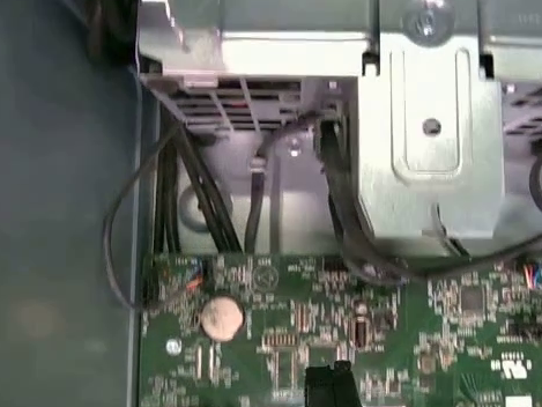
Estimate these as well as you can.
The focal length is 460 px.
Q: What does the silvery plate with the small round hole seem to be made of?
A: Bare sheet metal
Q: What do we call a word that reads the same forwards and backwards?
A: A word that reads the same in both directions is called a palindrome.
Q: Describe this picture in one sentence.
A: It shows the inside of an electronic device, with a green circuit board at the bottom, black cables running above it and silvery metal parts at the top.
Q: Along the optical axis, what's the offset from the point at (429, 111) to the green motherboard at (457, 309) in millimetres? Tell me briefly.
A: The green motherboard at (457, 309) is 75 millimetres farther back.
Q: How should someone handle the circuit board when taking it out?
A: Switch off the power, ground yourself, and hold the board by its edges without touching the components.
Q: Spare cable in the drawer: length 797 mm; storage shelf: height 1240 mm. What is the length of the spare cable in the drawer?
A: 797 mm
